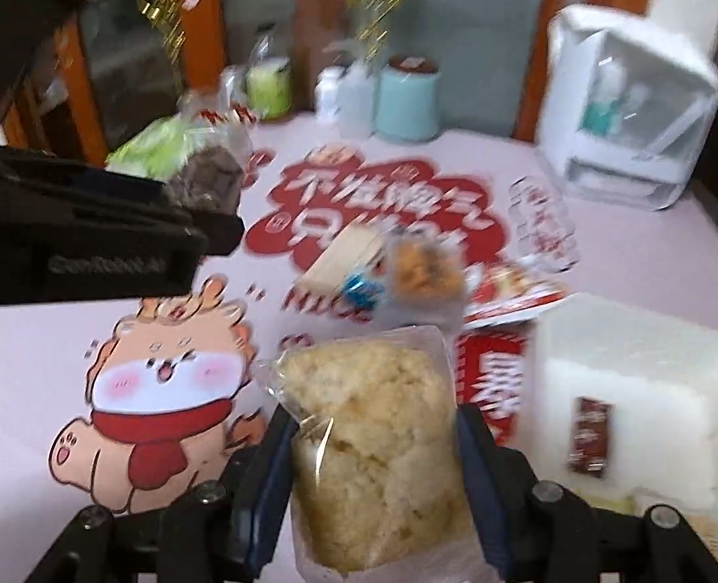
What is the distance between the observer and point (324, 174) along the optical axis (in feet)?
1.992

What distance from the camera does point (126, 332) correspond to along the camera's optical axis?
39.5 centimetres

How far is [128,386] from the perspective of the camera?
0.350 m

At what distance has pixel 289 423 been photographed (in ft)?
0.361

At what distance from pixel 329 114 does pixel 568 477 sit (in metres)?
0.694

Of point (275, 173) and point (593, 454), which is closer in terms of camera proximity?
point (593, 454)

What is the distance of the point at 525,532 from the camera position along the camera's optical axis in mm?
65

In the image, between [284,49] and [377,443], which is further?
[284,49]

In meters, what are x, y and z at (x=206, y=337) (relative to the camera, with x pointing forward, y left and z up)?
(0.394, 0.154, -0.046)

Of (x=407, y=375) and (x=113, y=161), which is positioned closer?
(x=407, y=375)

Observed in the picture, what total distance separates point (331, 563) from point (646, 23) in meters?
0.725

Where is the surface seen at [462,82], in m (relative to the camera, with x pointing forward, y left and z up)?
(0.709, -0.196, 0.408)

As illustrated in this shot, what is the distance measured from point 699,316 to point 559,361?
27.8 cm

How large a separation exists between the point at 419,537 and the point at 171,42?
3.329 feet

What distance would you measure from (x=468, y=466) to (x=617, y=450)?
1.015 ft

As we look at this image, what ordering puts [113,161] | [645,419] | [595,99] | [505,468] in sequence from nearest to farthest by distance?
[505,468]
[645,419]
[595,99]
[113,161]

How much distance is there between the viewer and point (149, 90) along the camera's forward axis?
85.2 cm

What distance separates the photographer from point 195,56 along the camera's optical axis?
2.367 feet

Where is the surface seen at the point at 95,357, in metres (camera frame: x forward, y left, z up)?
(0.370, 0.281, -0.068)

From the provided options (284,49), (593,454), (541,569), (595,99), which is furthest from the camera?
(284,49)

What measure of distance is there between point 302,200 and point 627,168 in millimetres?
502

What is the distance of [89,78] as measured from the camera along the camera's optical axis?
82.3cm

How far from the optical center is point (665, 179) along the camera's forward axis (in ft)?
1.725
